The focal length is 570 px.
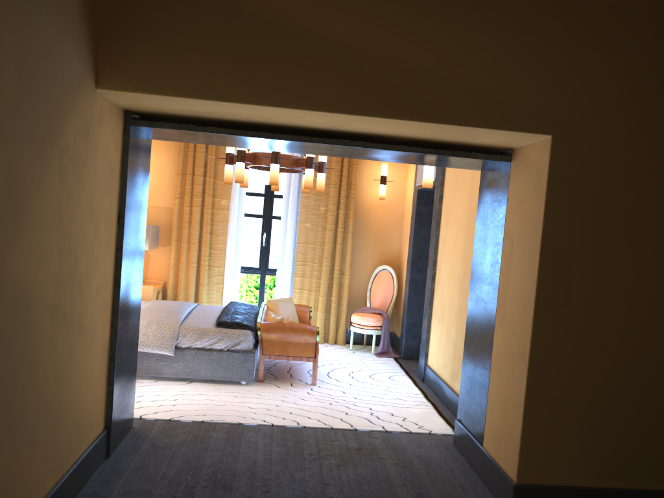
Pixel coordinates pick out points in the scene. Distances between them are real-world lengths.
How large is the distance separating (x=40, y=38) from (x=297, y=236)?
222 inches

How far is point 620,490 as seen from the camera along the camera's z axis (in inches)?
133

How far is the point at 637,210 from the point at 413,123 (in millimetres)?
1381

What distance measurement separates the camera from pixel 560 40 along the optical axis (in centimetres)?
319

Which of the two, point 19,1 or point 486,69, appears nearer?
point 19,1

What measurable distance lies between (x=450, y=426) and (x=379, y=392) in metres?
1.01

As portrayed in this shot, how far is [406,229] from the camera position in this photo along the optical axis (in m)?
7.86

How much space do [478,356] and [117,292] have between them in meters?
2.49

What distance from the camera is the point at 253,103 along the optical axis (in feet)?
10.1

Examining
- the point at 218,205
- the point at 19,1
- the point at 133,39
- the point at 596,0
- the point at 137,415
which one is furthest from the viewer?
the point at 218,205

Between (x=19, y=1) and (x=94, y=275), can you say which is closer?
(x=19, y=1)

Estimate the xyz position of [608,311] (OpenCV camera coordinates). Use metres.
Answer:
(1.59, 0.29, 3.31)

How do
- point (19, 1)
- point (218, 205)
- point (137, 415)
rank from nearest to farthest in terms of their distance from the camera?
point (19, 1), point (137, 415), point (218, 205)

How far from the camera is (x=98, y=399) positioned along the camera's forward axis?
3.48 meters

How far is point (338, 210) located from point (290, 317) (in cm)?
172

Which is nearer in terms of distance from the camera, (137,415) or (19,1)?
(19,1)

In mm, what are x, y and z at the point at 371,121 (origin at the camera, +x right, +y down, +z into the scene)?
(222, -790, 3255)

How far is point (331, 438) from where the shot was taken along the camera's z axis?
14.3 ft

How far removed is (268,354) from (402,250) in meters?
3.02

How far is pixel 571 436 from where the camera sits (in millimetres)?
3342

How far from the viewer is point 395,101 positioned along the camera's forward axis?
10.3 feet

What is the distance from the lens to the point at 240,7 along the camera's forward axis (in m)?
3.04

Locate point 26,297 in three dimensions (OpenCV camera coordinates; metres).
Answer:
(-1.26, 0.15, 2.37)
